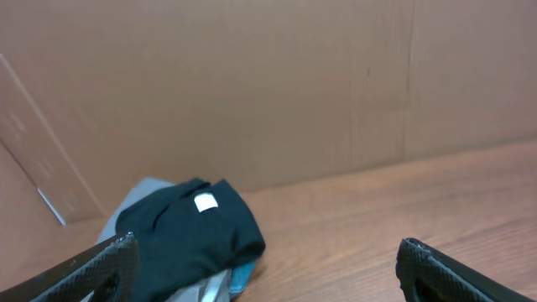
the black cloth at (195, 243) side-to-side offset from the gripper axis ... 108 millimeters left
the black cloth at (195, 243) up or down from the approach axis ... down
